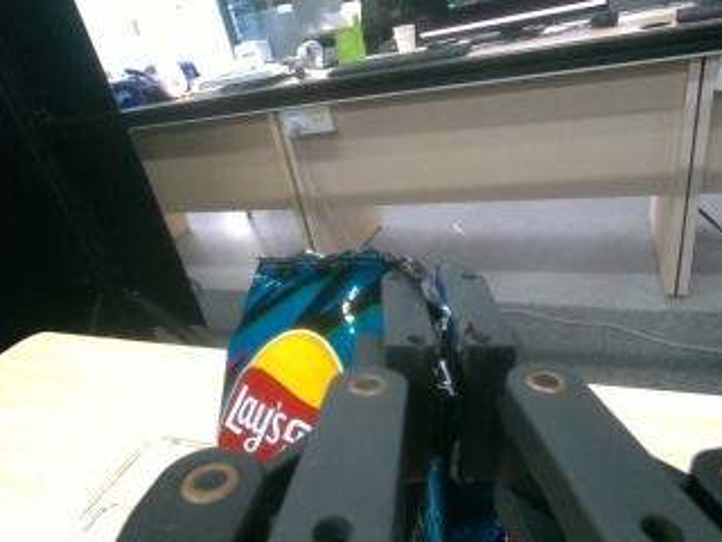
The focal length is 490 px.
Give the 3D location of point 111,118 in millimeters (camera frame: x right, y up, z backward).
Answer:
(-608, 373, -1225)

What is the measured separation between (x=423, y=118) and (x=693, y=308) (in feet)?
3.071

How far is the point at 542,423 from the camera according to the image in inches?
2.40

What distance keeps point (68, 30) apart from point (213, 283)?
1.142m

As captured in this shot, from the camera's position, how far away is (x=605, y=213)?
1.926 m

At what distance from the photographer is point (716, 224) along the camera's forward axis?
1656 mm

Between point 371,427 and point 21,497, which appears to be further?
point 21,497

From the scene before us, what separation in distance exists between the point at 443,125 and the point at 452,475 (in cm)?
139.1

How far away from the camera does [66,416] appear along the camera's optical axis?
463 millimetres

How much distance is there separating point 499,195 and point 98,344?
1.165m

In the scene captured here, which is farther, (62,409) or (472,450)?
(62,409)

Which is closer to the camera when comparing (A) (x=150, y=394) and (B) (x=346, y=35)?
(A) (x=150, y=394)

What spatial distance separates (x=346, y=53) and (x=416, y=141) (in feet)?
1.757

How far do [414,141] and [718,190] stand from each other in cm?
81.0

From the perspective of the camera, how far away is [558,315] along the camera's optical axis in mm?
1442

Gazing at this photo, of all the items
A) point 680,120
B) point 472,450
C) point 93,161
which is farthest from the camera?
point 93,161

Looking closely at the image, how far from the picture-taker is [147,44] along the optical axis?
2.120 m

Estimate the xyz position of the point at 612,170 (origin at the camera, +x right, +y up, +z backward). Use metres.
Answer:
(0.678, 0.270, -1.289)

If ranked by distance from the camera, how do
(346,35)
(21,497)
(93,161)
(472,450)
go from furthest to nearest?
(346,35)
(93,161)
(21,497)
(472,450)

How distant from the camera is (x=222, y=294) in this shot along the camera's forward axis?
2016 mm

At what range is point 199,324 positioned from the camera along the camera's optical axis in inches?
59.52

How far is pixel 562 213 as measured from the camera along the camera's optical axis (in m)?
2.004

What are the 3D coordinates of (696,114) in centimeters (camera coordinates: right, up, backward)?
(80.5, 37.7, -113.6)
